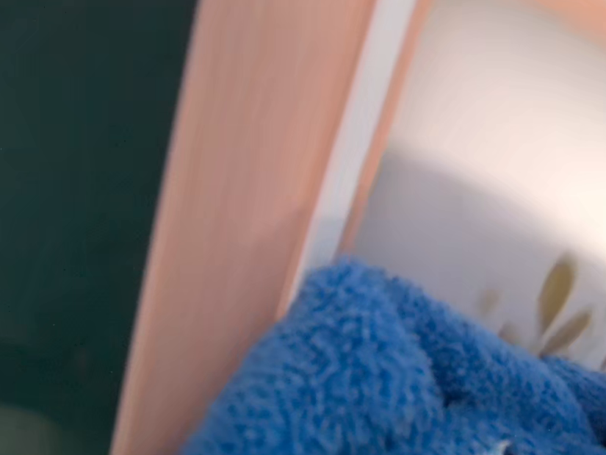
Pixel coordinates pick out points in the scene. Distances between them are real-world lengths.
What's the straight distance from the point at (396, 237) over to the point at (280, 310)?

2.2 cm.

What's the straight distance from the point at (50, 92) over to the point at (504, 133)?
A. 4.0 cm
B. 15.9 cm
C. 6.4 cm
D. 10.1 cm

C. 6.4 cm

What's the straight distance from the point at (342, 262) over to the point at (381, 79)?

2.5 cm.

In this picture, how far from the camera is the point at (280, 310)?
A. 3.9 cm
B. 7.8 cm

B. 7.8 cm

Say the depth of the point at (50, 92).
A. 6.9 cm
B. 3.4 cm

A. 6.9 cm

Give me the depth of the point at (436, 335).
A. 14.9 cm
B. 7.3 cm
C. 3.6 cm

B. 7.3 cm

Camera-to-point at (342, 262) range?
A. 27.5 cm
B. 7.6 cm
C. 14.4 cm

B. 7.6 cm

